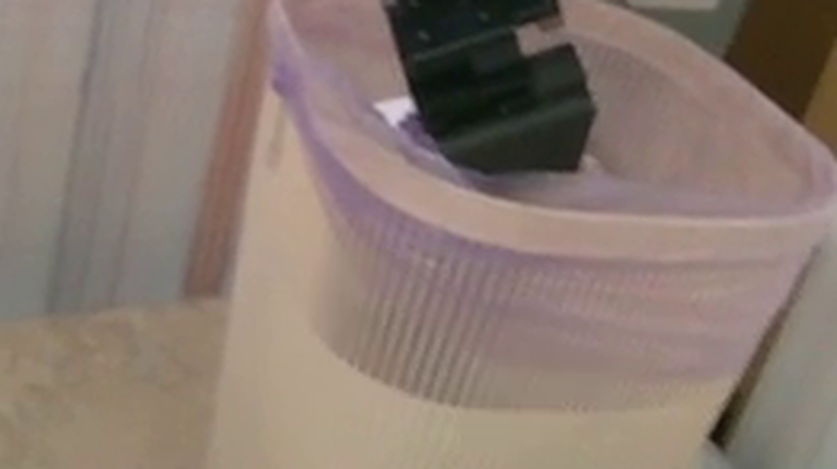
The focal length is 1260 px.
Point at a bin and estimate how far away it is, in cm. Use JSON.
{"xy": [503, 384], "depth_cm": 51.6}
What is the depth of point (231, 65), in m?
0.891
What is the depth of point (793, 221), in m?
0.513
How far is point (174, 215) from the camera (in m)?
0.929
